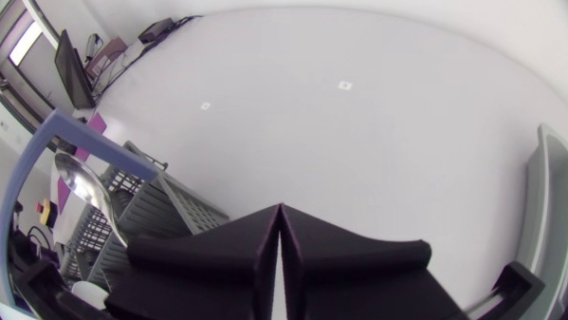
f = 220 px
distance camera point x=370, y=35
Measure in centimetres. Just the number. 33.1
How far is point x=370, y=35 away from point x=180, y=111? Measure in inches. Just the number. 15.3
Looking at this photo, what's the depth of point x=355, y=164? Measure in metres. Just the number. 0.228
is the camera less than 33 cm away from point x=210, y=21 No
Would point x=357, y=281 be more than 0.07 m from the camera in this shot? No
